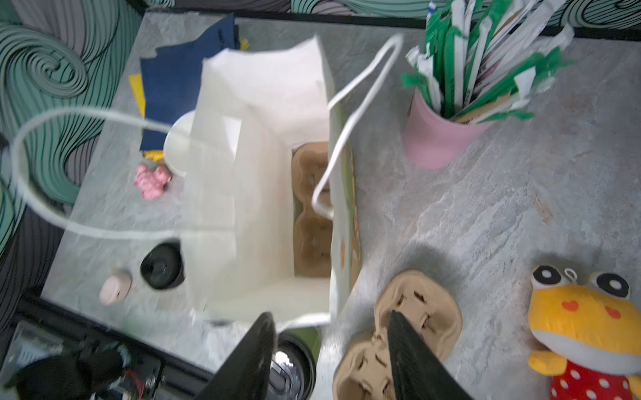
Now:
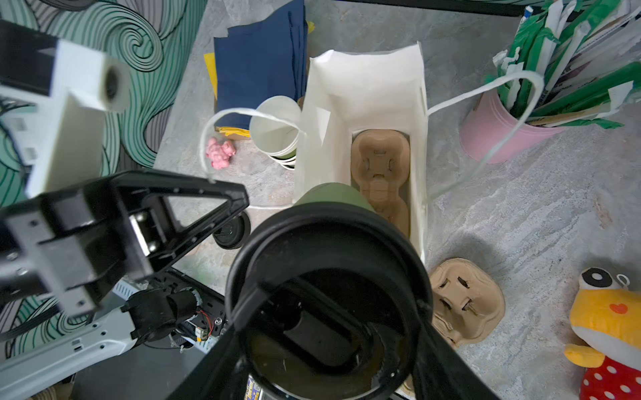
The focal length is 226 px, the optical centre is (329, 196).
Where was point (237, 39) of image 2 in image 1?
[167, 59]
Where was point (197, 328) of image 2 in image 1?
[125, 394]
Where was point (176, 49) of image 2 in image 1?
[105, 73]
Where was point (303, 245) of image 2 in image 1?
moved
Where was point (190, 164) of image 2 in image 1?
[119, 197]
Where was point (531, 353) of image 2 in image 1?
[498, 366]
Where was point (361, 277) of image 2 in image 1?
moved
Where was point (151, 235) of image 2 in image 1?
moved
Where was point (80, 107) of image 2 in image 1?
out of view
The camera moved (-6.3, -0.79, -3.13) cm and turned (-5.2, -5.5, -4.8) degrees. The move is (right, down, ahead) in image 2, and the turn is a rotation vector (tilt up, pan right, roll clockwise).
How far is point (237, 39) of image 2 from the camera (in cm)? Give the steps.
In image 1: (167, 59)
Lens distortion: small, but non-square pixels can throw off triangulation
Depth by eye: about 51.3 cm
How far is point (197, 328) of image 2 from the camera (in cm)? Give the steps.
In image 1: (125, 394)
Lens distortion: small, but non-square pixels can throw off triangulation
Depth by eye: about 52.2 cm
